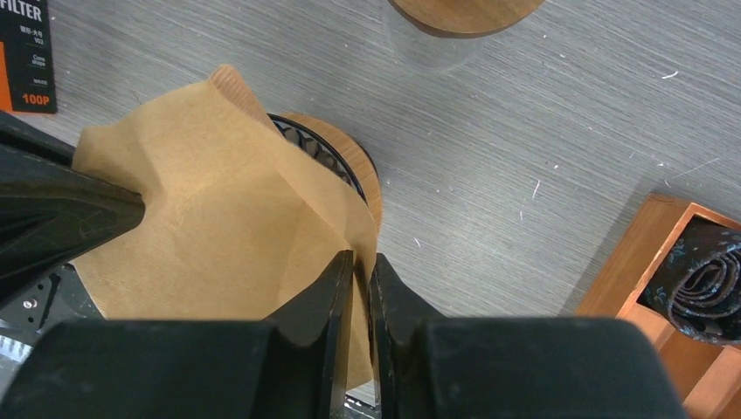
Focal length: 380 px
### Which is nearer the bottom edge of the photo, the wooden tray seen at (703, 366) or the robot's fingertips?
the wooden tray seen at (703, 366)

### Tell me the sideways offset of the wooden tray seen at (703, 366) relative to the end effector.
0.281 m to the right

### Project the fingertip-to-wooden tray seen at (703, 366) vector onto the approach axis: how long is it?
around 0.019 m

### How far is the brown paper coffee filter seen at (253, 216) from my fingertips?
around 0.043 m

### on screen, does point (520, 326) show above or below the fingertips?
below

